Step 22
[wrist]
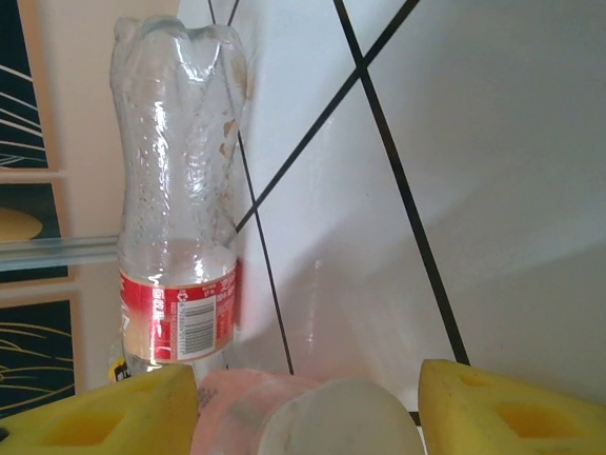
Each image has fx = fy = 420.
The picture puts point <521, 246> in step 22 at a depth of 8.4 cm.
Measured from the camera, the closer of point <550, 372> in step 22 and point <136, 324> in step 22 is point <550, 372> in step 22.
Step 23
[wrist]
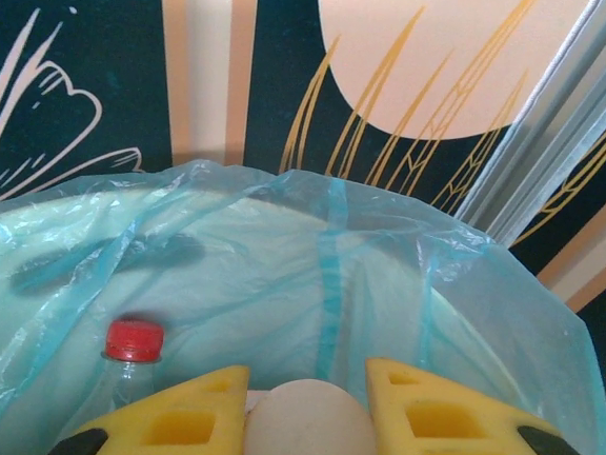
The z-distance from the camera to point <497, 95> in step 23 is 29.1 cm.
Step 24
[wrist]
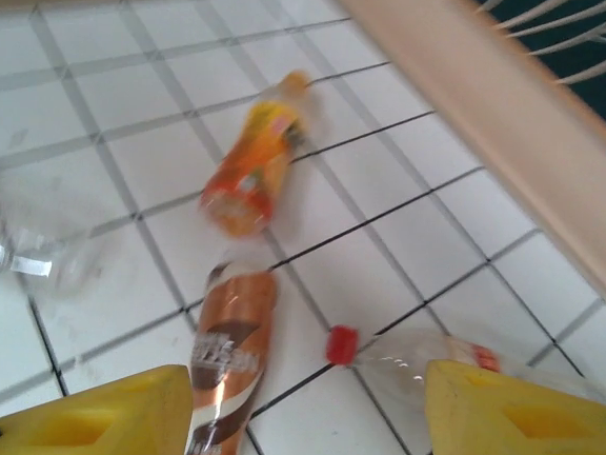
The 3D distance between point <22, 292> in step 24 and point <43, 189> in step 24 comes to 9.8 cm.
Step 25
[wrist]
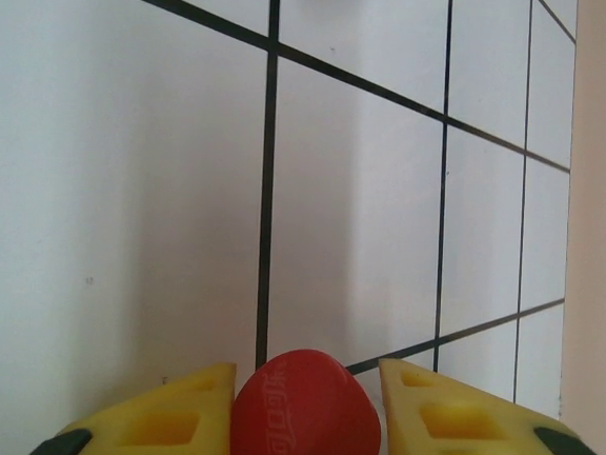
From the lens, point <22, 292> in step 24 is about 31.8 cm away.
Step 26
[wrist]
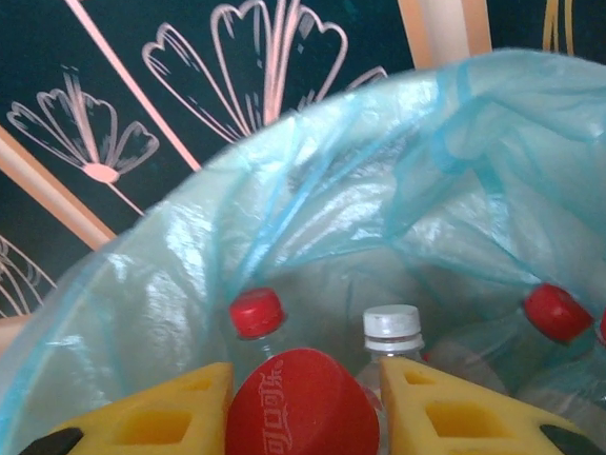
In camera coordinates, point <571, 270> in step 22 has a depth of 7.5 cm.
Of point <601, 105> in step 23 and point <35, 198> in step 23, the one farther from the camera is point <601, 105> in step 23.
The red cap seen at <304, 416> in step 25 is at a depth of 7.5 cm.
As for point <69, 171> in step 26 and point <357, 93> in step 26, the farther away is point <69, 171> in step 26.
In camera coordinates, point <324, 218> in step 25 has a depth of 13.3 cm.
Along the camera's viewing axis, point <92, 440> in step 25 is 6.0 cm out.
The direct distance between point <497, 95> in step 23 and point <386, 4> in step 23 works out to 12.2 cm.
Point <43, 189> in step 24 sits 36.6 cm from the camera.
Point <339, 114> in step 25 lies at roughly 13.6 cm from the camera.
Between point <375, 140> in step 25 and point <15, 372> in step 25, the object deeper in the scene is point <375, 140> in step 25.
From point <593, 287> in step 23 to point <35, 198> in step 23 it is 37.1 cm.
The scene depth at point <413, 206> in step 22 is 11.0 cm.
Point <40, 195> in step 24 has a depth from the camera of 36.2 cm.
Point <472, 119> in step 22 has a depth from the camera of 9.2 cm.
